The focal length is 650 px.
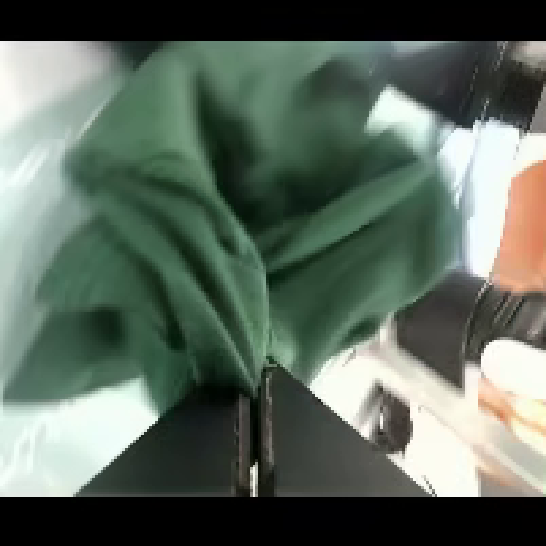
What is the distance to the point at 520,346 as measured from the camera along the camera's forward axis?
59.0 centimetres

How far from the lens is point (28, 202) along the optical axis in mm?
276

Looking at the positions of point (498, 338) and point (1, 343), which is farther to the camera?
point (498, 338)

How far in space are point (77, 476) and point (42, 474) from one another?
26mm

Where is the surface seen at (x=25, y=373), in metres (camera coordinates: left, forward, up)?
(0.115, 0.300, -0.047)

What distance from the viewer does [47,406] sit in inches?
12.67

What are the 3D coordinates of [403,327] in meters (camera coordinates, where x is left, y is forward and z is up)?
(-0.133, 0.670, -0.056)

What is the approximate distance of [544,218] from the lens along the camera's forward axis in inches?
128.91

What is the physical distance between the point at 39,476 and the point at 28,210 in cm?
14.4

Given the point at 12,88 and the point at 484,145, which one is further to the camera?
the point at 484,145

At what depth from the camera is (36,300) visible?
0.976ft

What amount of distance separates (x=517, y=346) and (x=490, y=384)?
0.166ft

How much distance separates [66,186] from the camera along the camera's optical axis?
290 mm

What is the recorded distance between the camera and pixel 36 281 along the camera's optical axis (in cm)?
29.4

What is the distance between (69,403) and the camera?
0.335 meters

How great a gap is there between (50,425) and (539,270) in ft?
10.985

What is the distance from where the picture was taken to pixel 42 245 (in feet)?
0.952

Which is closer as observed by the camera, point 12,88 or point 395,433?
point 12,88

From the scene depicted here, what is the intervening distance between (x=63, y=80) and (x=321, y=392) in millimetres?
387

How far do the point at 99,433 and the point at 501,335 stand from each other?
391 millimetres

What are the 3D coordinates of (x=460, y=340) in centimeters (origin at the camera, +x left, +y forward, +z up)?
(-18.0, 62.8, -6.5)
